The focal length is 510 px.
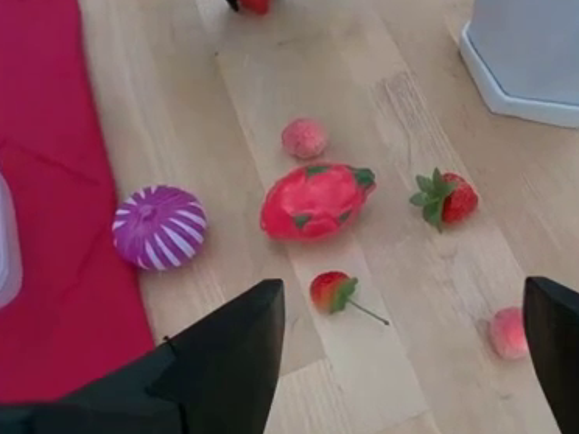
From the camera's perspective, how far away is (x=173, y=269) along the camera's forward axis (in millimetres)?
342

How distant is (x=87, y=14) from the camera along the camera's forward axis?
0.443 meters

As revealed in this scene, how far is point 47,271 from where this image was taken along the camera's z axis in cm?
34.2

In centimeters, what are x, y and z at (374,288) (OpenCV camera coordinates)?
(5.6, 4.6, 32.3)

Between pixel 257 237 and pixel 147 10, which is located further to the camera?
pixel 147 10

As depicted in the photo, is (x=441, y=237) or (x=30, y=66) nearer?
(x=441, y=237)

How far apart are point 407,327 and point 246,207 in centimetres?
13.5

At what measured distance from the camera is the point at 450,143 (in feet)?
1.186

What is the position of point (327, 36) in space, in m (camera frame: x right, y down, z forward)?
(0.032, -0.149, 0.413)

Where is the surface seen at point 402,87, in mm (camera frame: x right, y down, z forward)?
(89, -101, 386)

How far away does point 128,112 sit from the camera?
397 millimetres

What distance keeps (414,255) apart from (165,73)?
241mm

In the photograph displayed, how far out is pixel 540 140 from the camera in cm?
35.5

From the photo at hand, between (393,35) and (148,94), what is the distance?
20.1cm

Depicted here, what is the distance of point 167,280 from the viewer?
0.339 m

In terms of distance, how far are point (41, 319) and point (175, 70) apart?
206mm

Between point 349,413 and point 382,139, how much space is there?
191 mm

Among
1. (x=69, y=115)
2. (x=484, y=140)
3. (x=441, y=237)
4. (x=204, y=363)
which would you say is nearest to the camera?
(x=204, y=363)

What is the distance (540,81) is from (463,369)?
0.650ft

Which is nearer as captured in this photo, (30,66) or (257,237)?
(257,237)

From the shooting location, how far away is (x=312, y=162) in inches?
14.39

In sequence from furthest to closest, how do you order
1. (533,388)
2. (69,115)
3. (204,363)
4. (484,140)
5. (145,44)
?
(145,44) → (69,115) → (484,140) → (533,388) → (204,363)

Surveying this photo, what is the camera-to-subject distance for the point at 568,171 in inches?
13.50
